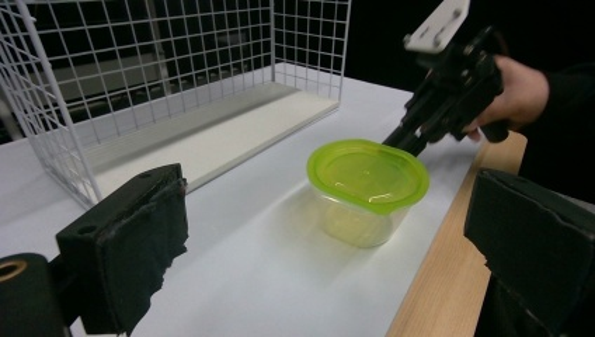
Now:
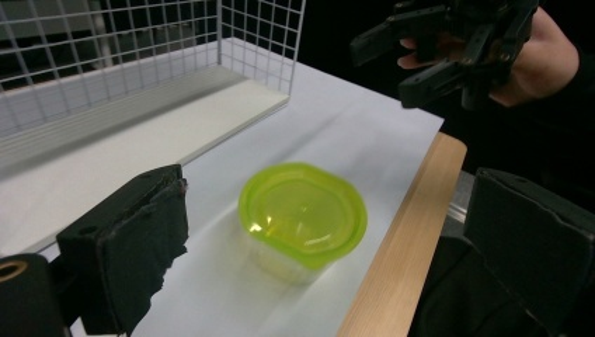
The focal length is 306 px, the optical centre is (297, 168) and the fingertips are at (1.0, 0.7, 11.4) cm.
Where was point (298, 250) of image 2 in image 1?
[366, 200]
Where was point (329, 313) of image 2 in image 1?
[399, 272]
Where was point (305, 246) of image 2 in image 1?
[372, 199]
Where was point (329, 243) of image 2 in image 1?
[393, 197]
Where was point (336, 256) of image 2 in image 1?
[403, 204]
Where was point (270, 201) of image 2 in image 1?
[334, 170]
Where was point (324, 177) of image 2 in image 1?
[381, 148]
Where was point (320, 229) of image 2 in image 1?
[385, 187]
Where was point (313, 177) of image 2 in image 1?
[370, 150]
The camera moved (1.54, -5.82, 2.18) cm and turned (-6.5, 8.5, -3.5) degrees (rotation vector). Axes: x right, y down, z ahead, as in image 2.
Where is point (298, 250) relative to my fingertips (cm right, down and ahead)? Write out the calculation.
Match in image 1: (366, 200)
Lens distortion: small
Corrected for the turn = (366, 200) rotated by (6.5, -8.5, 3.5) degrees = (318, 167)
Shift in y = 167 - 250 = -83 px
Pixels from centre = 167 - 168 = -1 px
Depth = (focal length × move down - pixels from centre × move ahead) / shift = (306 × (-5.82) - (-1) × 2.18) / (-83) = (-1780.92 - (-2.18)) / (-83) = -1778.74 / (-83) = 21.4 cm
Right of the camera = (x - centre x) × depth / focal length = (298 - 297) × 21.4 / 306 = 0.1 cm
Down from the camera = (y - centre y) × depth / focal length = (250 - 168) × 21.4 / 306 = 5.7 cm
Offset = (right, down, depth) - fingertips = (0.1, 5.7, 21.4) - (1.0, 0.7, 11.4) = (-0.9, 5.0, 10.0) cm
Is that point where the fingertips would close? no
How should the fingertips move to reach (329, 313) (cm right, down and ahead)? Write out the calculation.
Match in image 1: (399, 272)
Lens distortion: small
Corrected for the turn = (399, 272) rotated by (6.5, -8.5, 3.5) degrees = (343, 236)
Shift in y = 236 - 313 = -77 px
Pixels from centre = 236 - 168 = 68 px
Depth = (focal length × move down - pixels from centre × move ahead) / shift = (306 × (-5.82) - 68 × 2.18) / (-77) = (-1780.92 - 148.24) / (-77) = -1929.16 / (-77) = 25.1 cm
Right of the camera = (x - centre x) × depth / focal length = (329 - 297) × 25.1 / 306 = 2.6 cm
Down from the camera = (y - centre y) × depth / focal length = (313 - 168) × 25.1 / 306 = 11.9 cm
Offset = (right, down, depth) - fingertips = (2.6, 11.9, 25.1) - (1.0, 0.7, 11.4) = (1.6, 11.2, 13.7) cm
Is that point where the fingertips would close? no
